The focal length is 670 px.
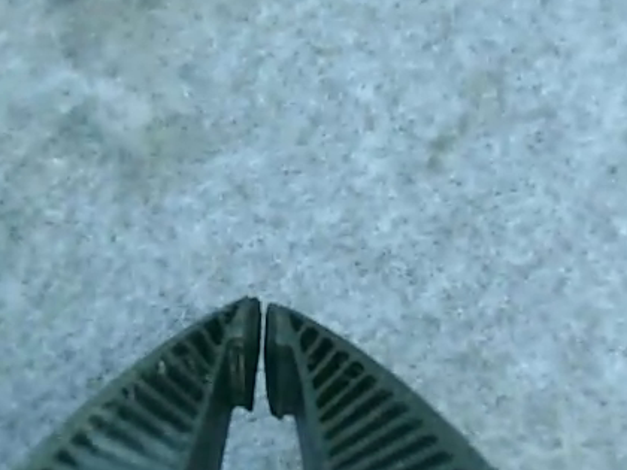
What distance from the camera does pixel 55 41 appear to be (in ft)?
0.494

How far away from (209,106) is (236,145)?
0.035 ft

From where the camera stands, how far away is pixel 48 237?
146mm

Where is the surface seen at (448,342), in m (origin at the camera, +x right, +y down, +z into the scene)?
(0.028, 0.022, 0.140)

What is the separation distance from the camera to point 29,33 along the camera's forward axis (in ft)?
0.496

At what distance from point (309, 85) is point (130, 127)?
41mm

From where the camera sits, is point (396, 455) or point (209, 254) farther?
point (209, 254)

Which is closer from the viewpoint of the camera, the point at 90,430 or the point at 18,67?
the point at 90,430

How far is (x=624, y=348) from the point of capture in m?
0.138

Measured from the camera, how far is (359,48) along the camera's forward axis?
5.81 inches

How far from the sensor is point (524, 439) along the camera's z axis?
137mm

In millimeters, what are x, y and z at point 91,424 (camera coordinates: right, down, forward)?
(-30, 25, 93)

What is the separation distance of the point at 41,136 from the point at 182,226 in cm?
3.8

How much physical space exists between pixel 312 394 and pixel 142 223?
62 millimetres

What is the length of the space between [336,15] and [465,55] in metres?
0.030

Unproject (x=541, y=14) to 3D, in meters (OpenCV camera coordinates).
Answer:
(0.050, -0.049, 0.146)

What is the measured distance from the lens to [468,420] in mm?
138

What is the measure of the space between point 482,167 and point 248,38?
59mm

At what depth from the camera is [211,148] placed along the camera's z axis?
147mm

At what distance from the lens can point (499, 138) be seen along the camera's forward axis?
14.4cm

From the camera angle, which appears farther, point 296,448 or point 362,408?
point 296,448
